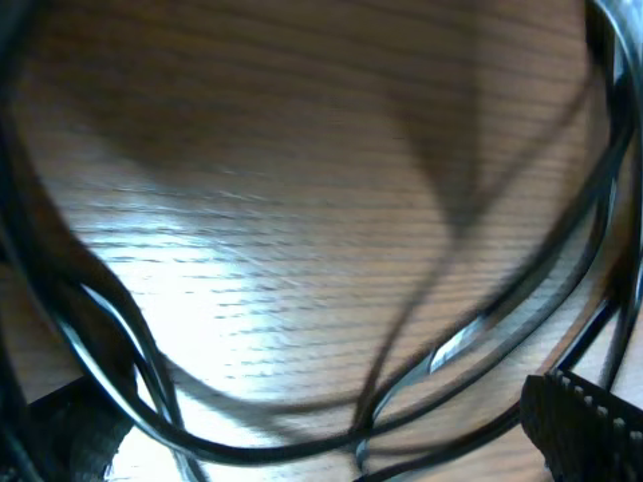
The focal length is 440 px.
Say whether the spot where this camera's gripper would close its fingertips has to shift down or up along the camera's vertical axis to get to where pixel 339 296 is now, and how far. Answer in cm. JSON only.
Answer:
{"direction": "up", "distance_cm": 2.0}

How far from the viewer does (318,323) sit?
110mm

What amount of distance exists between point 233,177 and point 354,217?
30 millimetres

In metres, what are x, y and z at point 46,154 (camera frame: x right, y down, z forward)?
(-0.046, -0.014, 0.072)

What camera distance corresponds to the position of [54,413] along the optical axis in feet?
0.24

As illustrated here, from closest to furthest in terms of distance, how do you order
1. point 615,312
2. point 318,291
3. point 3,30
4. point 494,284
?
point 3,30 → point 318,291 → point 494,284 → point 615,312

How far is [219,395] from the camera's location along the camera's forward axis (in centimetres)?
10.8

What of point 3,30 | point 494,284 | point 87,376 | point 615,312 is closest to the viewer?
point 3,30

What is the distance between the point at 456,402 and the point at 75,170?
0.14 metres

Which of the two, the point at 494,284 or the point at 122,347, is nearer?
the point at 122,347

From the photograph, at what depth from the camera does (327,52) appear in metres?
0.08

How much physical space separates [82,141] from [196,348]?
50mm

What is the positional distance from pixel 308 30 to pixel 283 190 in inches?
1.22

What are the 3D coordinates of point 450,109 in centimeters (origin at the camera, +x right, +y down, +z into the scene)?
(2.9, -3.0, 9.8)

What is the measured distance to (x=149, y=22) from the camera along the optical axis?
7.0 centimetres

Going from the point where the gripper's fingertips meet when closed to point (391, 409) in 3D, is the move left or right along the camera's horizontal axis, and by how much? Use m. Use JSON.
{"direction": "right", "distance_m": 0.021}

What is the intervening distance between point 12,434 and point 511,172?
0.12 m

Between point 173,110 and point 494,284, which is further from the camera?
point 494,284

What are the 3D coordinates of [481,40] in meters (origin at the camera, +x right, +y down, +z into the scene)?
(0.035, -0.044, 0.094)

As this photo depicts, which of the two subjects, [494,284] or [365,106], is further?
[494,284]

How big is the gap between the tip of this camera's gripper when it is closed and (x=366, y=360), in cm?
3.0

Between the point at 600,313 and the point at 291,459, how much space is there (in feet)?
0.41

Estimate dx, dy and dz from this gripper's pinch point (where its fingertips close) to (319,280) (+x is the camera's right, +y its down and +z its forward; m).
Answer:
(-0.001, -0.024, 0.009)

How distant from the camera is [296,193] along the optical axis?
0.09 m

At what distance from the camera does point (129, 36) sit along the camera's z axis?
0.229 feet

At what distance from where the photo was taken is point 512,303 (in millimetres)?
138

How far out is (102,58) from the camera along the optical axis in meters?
0.07
